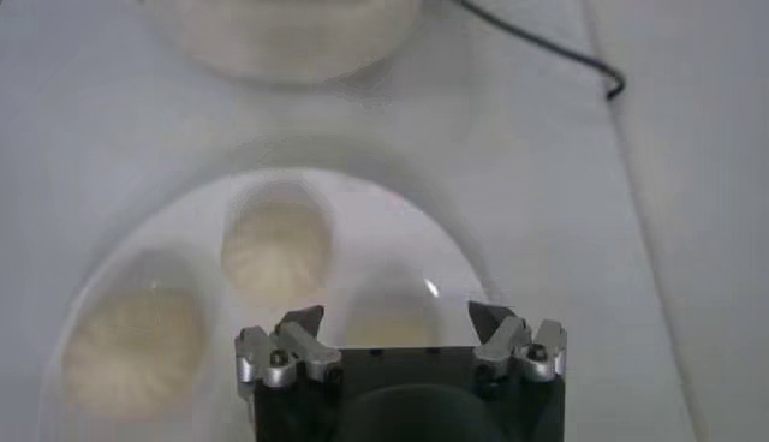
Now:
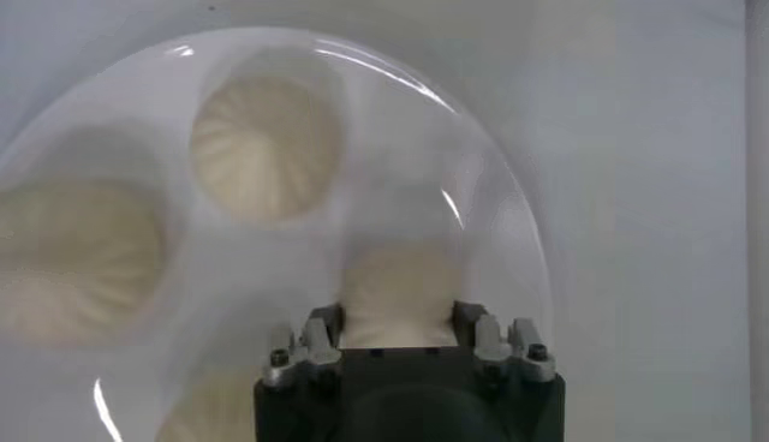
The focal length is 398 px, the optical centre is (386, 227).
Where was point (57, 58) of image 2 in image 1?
[121, 204]
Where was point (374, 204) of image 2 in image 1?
[363, 287]
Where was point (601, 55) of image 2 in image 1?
[522, 157]
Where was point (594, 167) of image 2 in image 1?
[531, 239]
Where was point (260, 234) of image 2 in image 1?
[277, 320]
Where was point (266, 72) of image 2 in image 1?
[275, 198]
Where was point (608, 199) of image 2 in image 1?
[547, 263]
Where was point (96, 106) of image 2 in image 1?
[154, 235]
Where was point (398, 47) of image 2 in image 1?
[370, 169]
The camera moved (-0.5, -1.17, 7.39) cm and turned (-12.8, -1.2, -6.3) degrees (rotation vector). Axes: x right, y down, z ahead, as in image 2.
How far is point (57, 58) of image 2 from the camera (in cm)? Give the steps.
Match in image 1: (121, 204)
Lens distortion: small
Corrected for the turn = (121, 204) rotated by (12.8, 1.2, 6.3) degrees = (130, 83)
Parallax in x = 130 - 57 = 73 px
Pixels from centre = 130 - 386 = -256 px
Depth = (focal length * move right - pixels from centre * move ahead) / parallax = (398 * (-0.5) - (-256) * 7.39) / 73 = (-199 - (-1891.84)) / 73 = 1692.84 / 73 = 23.2 cm
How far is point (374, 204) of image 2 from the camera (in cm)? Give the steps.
Match in image 1: (363, 287)
Lens distortion: small
Corrected for the turn = (363, 287) rotated by (12.8, 1.2, 6.3) degrees = (370, 195)
Parallax in y = 195 - 204 = -9 px, too small to triangulate
Depth by eye: about 24.6 cm
